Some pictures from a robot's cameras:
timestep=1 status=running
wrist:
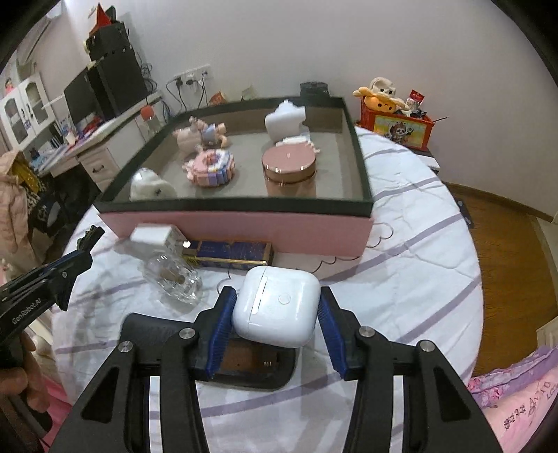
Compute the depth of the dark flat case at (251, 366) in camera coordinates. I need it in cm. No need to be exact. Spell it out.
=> twelve centimetres
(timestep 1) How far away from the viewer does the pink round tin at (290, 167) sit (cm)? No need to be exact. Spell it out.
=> sixteen centimetres
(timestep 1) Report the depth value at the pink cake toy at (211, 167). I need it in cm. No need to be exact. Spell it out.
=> twenty-two centimetres
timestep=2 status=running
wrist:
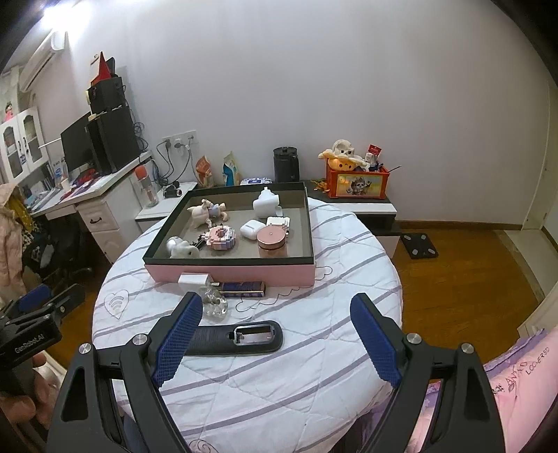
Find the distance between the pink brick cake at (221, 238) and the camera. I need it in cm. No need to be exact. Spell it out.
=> thirty-eight centimetres
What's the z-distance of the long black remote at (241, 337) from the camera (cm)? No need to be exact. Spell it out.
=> twenty-five centimetres
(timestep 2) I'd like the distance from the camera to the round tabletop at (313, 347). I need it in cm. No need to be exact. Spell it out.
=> twenty-four centimetres
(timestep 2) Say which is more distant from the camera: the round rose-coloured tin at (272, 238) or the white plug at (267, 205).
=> the white plug
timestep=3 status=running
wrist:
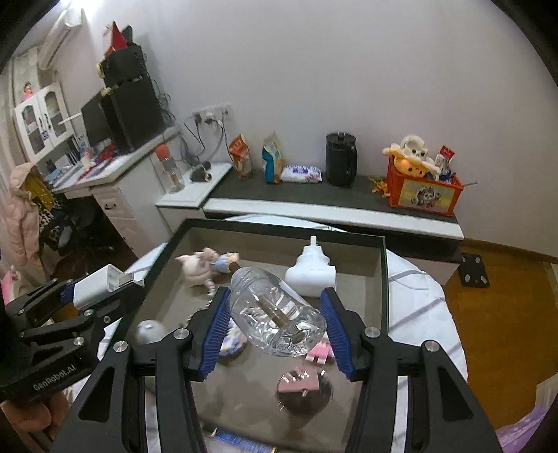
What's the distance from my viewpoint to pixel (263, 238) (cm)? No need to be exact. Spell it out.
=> twenty-eight centimetres
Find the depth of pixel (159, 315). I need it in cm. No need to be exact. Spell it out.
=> twenty-five centimetres
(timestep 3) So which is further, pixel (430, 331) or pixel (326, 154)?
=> pixel (326, 154)
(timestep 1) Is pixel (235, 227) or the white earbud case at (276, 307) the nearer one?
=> the white earbud case at (276, 307)
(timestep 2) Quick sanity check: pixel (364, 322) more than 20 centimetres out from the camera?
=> no
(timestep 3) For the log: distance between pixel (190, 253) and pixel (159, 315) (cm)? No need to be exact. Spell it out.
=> eleven centimetres
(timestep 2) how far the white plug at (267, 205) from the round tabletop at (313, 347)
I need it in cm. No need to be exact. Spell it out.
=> twenty-eight centimetres
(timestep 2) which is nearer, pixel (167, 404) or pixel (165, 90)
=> pixel (167, 404)
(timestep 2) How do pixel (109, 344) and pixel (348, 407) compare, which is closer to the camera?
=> pixel (348, 407)
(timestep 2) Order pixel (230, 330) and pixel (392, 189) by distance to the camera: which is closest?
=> pixel (230, 330)
